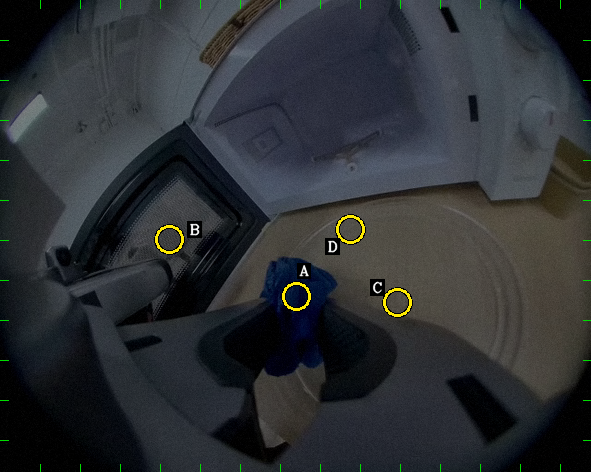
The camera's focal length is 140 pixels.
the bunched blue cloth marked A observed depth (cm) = 9.1
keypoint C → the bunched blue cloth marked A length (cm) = 8.5
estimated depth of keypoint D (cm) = 17.4
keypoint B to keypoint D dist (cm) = 26.9
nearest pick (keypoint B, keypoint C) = keypoint C
